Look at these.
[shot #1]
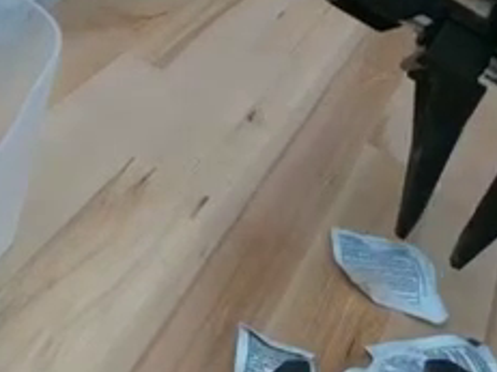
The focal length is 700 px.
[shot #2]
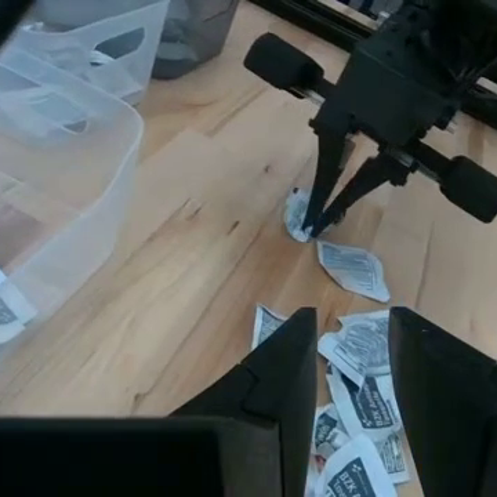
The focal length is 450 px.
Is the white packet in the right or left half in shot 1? right
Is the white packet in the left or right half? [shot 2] right
